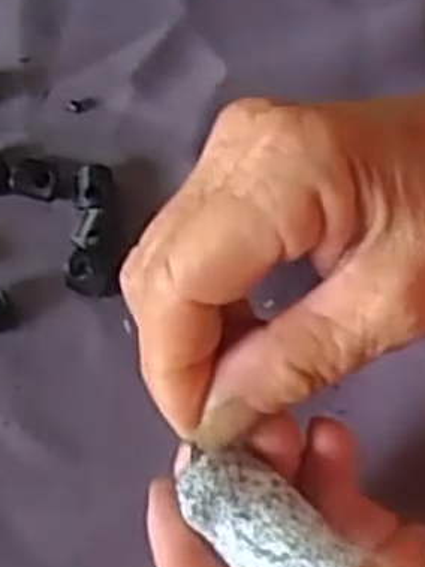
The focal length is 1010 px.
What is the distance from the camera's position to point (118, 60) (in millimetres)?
337

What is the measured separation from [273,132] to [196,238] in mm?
29

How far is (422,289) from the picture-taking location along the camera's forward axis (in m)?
0.232

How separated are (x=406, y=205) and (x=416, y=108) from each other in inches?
1.14

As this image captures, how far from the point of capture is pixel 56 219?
31.8 centimetres

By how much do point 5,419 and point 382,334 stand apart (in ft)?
0.403

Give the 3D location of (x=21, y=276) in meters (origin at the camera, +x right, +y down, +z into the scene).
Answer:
(-0.059, -0.002, 0.313)

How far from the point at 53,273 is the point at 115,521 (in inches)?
3.00

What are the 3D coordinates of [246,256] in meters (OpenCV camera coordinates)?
(0.007, -0.006, 0.226)

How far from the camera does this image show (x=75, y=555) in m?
0.287

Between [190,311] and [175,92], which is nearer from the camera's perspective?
[190,311]

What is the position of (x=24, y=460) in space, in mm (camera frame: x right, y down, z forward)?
(-54, 51, 296)

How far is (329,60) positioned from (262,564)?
173mm

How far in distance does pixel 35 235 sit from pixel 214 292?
0.107m

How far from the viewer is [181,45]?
1.112 feet

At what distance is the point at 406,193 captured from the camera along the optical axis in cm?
22.9

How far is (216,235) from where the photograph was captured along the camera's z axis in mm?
224

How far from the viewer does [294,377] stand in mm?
235

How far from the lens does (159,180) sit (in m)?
0.323
